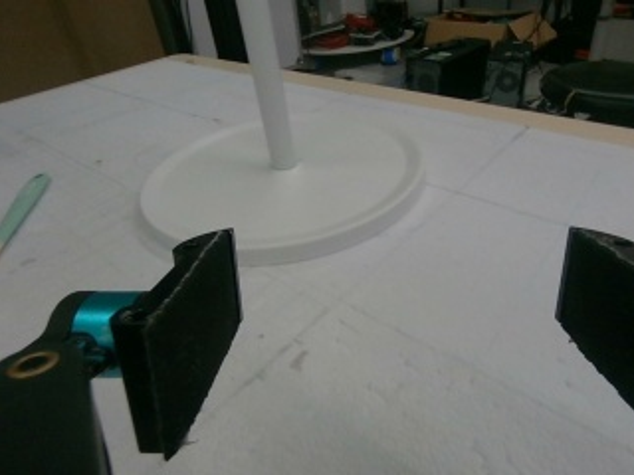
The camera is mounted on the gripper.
> Need depth of the stand @ (282, 192) from the camera. Give it in millimetres.
Approx. 282 mm.
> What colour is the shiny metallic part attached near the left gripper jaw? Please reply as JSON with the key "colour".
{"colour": "teal"}
> Please estimate how far point (369, 28) lies from the stand @ (282, 192). Give it in millimetres.
Approx. 2860 mm.
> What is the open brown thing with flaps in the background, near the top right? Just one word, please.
Box
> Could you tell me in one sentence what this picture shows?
Two dark gripper jaws reach over a white tabletop towards a white pole on a round base, with a cluttered room in the background.
